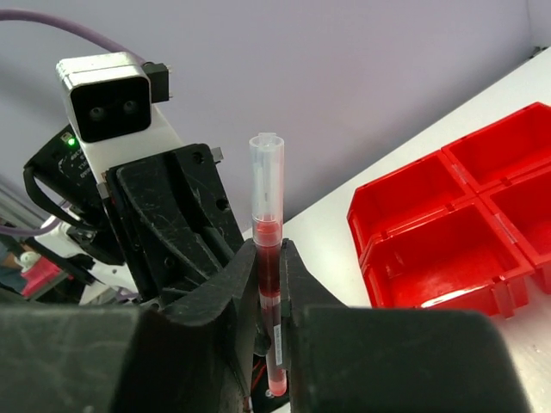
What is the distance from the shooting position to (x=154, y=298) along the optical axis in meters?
0.21

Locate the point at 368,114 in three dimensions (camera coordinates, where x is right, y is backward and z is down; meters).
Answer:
(0.178, -0.698, -0.187)

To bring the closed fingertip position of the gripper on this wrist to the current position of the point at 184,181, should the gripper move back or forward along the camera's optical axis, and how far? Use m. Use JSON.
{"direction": "forward", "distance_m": 0.044}

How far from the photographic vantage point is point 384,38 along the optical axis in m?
0.63

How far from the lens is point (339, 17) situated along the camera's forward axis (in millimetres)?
592

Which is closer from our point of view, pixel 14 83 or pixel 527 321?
pixel 527 321

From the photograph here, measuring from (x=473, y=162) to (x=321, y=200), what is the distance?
29.4 centimetres

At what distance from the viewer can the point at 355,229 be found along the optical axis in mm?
542

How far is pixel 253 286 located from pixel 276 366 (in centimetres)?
6.1

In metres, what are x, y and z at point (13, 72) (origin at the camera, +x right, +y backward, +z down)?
(-0.415, -0.515, -0.202)

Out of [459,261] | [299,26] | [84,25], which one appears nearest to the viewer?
[459,261]

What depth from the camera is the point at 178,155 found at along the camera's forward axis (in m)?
0.20

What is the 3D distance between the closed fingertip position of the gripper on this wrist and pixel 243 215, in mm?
606

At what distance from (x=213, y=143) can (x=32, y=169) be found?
0.43 metres

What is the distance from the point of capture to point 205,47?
0.56m

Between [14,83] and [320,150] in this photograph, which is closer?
[14,83]

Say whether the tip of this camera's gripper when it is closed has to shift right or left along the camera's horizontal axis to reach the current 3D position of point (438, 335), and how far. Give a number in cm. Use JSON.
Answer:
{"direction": "right", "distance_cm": 2.1}

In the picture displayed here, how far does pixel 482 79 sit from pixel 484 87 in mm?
20

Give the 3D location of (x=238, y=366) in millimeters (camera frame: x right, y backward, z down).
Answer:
(-12, -92, 44)

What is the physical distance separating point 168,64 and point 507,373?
24.54 inches

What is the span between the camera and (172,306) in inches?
3.05

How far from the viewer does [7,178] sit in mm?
588

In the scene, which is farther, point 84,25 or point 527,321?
point 84,25

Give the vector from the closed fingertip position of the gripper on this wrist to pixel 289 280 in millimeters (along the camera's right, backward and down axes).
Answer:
(8, 54, 2)

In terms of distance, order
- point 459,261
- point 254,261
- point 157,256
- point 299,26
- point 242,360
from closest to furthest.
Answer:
point 242,360
point 254,261
point 157,256
point 459,261
point 299,26

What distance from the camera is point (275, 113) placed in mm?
650

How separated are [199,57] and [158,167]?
44.7cm
